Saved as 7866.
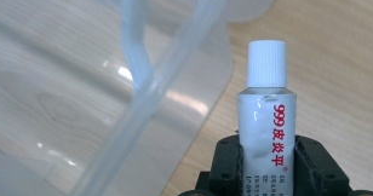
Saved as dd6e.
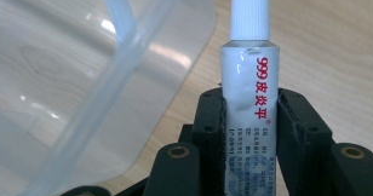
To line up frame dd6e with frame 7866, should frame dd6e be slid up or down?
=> down
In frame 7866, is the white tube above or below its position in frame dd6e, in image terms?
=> below
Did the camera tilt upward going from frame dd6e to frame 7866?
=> yes
